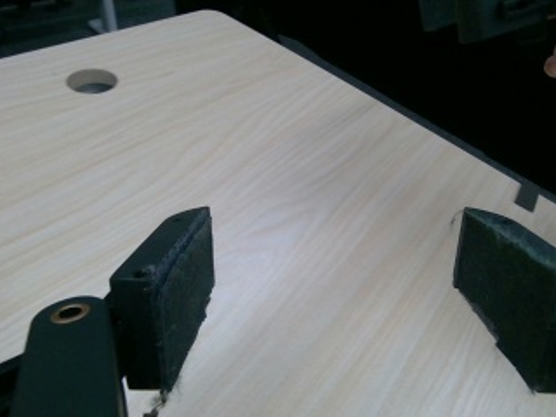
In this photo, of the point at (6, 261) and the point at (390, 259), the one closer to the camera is the point at (6, 261).
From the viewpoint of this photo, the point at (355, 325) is 27.0 cm away.
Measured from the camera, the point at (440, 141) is 43.5 cm away.
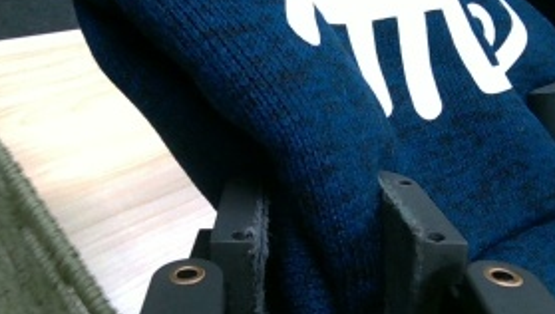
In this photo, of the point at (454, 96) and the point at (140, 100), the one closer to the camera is the point at (140, 100).
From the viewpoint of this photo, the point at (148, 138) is 39.5 cm away.
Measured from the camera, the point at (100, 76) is 43.3 cm away.
